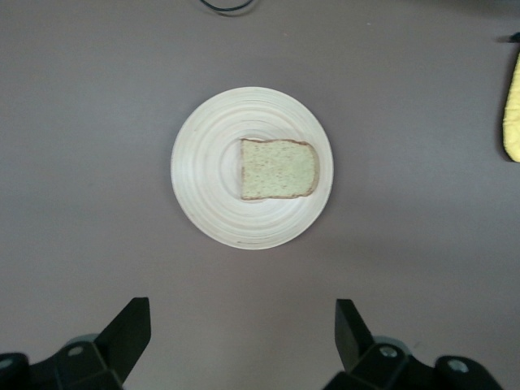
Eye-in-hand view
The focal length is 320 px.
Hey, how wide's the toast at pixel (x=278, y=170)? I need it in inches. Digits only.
6
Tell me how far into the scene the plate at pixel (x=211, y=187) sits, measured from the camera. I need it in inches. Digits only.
24
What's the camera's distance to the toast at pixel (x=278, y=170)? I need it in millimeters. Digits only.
582
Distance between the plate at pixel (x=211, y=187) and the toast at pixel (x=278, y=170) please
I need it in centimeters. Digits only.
13
